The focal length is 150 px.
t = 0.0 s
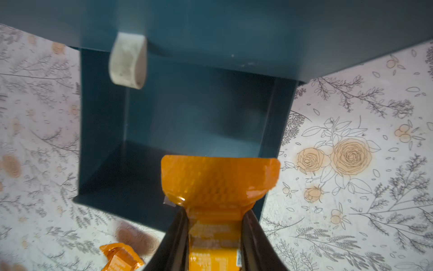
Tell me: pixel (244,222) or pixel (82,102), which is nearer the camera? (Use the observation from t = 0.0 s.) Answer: Out of pixel (244,222) and pixel (82,102), closest to the camera is pixel (244,222).
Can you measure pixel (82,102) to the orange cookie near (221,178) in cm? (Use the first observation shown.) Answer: A straight line from pixel (82,102) to the orange cookie near (221,178) would be 15.0 centimetres long.
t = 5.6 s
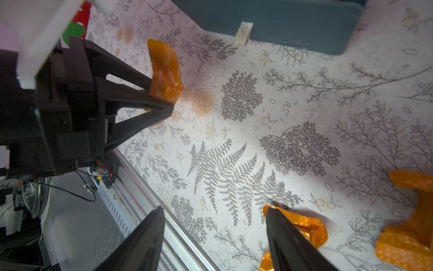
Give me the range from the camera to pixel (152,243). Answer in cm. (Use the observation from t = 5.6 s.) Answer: Looking through the camera, pixel (152,243) is about 8.1 centimetres away.
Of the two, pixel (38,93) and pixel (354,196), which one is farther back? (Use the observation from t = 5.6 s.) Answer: Of the two, pixel (38,93) and pixel (354,196), the farther is pixel (354,196).
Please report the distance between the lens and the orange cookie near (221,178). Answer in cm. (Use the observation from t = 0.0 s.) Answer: The depth of the orange cookie near (221,178) is 7.3 centimetres.
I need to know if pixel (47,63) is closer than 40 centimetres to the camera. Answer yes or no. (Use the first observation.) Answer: yes
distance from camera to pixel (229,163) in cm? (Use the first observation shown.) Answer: The range from the camera to pixel (229,163) is 7.4 centimetres.
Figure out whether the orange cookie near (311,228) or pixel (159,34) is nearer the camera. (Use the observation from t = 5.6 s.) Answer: Of the orange cookie near (311,228) and pixel (159,34), the one nearer the lens is the orange cookie near (311,228).
